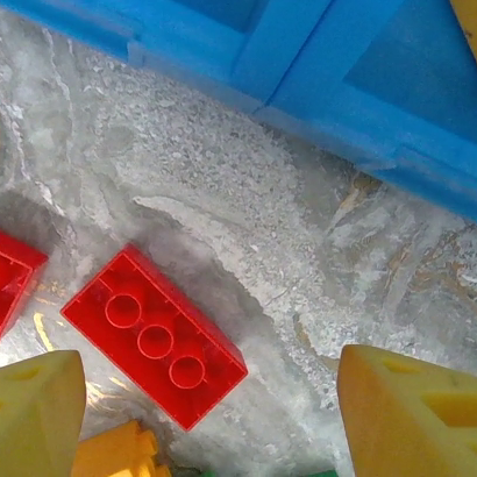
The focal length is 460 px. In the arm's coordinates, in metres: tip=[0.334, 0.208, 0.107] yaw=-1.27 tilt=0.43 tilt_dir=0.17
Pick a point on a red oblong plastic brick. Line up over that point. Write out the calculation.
Red oblong plastic brick: pixel (129, 311)
Going straight down, the gripper lands at: (196, 282)
Offset right in the image ≈ -0.025 m
Offset up in the image ≈ -0.007 m
Image right, in the arm's axes = (cos(yaw), sin(yaw)) = (cos(-1.27), sin(-1.27)) = (0.296, -0.955)
Image up, in the arm's axes = (-sin(yaw), cos(yaw)) = (0.955, 0.296)
Move = offset right × image right + offset up × image up = -0.025 × (0.296, -0.955) + (-0.007) × (0.955, 0.296) = (-0.014, 0.022) m
New position = tip + move = (0.334, 0.208) + (-0.014, 0.022) = (0.320, 0.230) m
Distance to move = √((-0.014)² + 0.022²) = 0.026 m
Lined up to begin with (within 0.02 m)? 0.026 ≥ 0.02, so no
